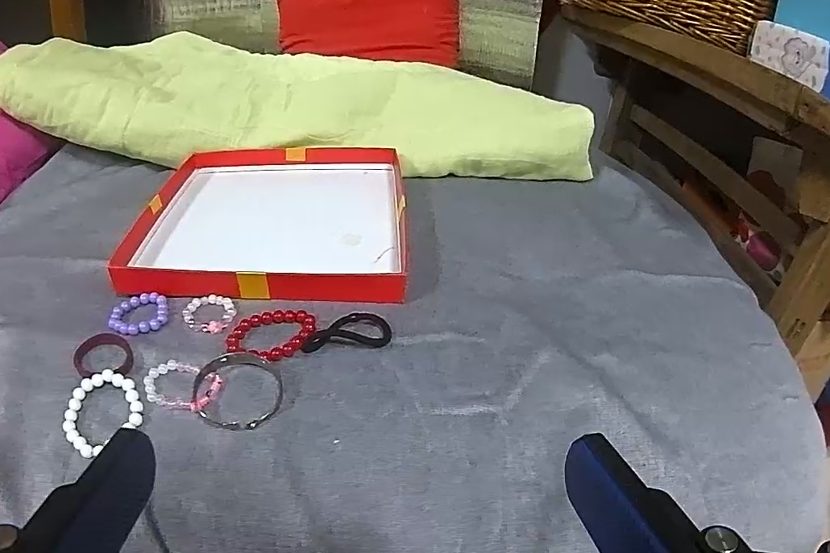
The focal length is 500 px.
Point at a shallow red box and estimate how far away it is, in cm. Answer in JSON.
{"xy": [318, 220], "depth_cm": 51.4}
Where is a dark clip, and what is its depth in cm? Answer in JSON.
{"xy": [337, 332], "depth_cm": 36.5}
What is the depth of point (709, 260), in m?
0.504
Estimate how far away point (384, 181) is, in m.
0.588
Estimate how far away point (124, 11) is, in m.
1.026
